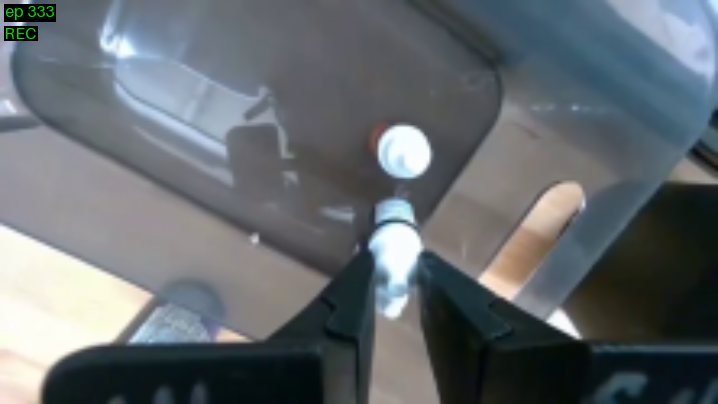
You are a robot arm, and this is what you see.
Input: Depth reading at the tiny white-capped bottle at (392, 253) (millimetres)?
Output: 106mm
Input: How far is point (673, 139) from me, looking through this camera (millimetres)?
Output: 166mm
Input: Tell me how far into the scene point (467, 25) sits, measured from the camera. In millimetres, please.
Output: 146mm
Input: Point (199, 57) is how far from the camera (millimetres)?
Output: 142mm
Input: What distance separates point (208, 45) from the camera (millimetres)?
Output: 141mm
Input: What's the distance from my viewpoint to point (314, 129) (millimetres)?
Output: 153mm
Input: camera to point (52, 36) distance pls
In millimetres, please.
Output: 135mm
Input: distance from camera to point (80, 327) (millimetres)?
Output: 168mm
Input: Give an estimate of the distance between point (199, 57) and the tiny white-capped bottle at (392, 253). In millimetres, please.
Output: 109mm
